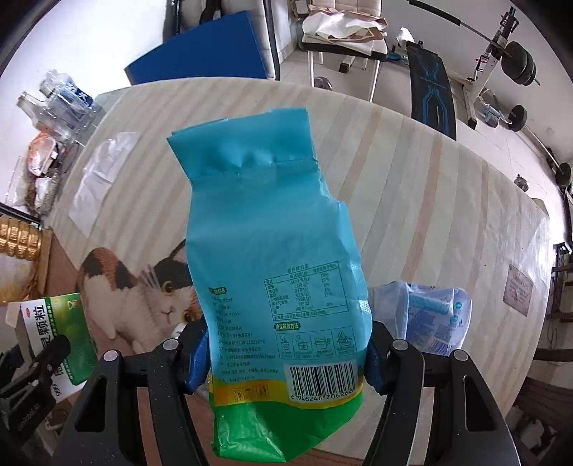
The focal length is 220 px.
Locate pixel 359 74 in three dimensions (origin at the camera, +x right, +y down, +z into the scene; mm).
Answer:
(536, -1201, 1169)

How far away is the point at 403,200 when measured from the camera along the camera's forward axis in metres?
0.196

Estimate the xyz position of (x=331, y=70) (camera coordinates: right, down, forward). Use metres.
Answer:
(0.339, -1.227, 1.194)

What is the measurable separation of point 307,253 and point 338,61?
181.6 cm

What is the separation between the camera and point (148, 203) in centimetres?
23.6

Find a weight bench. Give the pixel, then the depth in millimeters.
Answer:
(433, 86), 863 millimeters

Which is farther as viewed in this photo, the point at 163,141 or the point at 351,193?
the point at 163,141

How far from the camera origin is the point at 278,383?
0.078 m

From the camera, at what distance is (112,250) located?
23.0 centimetres

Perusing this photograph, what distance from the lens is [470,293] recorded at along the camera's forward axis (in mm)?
166

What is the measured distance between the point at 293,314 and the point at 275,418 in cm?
5.0

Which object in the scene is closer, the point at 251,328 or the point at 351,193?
the point at 251,328

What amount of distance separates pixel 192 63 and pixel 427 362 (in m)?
0.827

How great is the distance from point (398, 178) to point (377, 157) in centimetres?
3.2

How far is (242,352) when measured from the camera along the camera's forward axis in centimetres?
8.3

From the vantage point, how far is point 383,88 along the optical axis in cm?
111.6

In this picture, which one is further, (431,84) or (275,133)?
(431,84)

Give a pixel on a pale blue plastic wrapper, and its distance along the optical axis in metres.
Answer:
[429,315], 0.143 metres

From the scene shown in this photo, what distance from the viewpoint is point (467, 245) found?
176 mm
